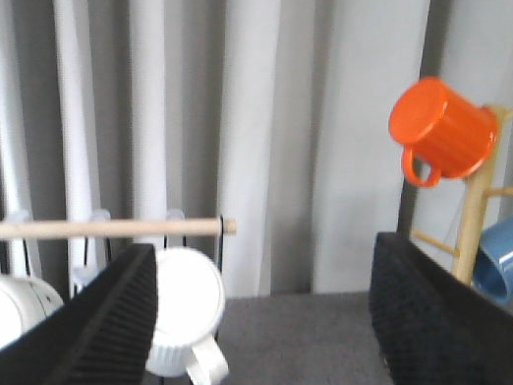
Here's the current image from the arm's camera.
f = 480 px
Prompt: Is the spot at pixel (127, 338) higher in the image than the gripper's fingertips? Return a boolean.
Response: false

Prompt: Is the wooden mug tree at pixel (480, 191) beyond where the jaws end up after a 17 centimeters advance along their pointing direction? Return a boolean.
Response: true

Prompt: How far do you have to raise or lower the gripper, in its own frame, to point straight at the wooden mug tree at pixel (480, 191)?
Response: 13.2 centimeters down

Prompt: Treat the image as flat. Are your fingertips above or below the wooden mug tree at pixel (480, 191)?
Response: below

